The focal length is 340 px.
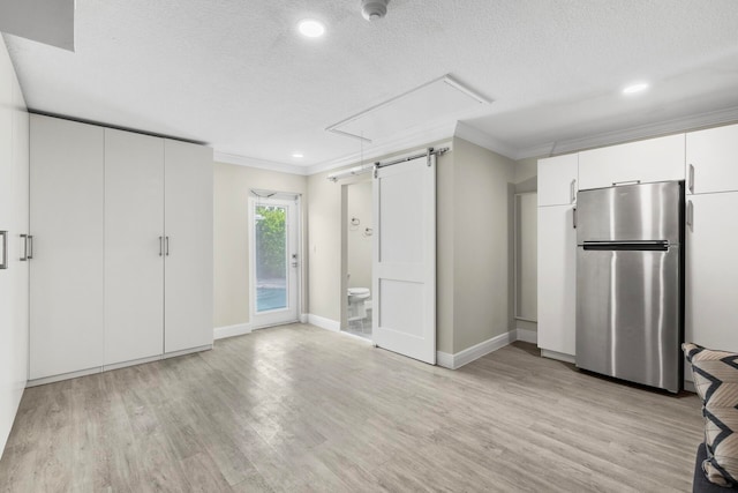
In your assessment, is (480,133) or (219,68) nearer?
(219,68)

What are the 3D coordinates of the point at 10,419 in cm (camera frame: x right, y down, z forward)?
(-239, 115, 227)

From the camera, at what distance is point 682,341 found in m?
2.96

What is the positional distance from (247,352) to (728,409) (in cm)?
402

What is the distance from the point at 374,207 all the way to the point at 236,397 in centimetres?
254

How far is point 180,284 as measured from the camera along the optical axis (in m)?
3.92

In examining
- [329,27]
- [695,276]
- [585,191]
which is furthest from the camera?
[585,191]

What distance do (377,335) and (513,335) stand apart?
1.83m

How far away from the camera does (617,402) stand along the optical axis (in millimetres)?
2791

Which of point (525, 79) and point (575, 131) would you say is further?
point (575, 131)

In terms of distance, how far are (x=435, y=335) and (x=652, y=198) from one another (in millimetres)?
2345

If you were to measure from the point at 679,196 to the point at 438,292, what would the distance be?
88.3 inches

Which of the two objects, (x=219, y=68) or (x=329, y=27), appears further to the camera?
(x=219, y=68)

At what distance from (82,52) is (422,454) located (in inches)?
131

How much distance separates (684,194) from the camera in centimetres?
293

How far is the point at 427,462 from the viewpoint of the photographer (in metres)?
2.03

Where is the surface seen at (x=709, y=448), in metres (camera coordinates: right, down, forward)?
(1.14, 0.67, 1.13)

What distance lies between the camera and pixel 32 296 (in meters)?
3.07

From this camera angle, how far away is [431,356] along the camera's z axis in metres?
3.65

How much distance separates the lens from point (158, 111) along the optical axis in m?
3.14

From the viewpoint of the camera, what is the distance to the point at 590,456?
207 cm

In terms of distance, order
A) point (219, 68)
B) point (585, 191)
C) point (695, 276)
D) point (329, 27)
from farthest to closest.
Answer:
1. point (585, 191)
2. point (695, 276)
3. point (219, 68)
4. point (329, 27)

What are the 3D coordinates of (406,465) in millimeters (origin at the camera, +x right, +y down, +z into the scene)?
(221, 1289, 2000)
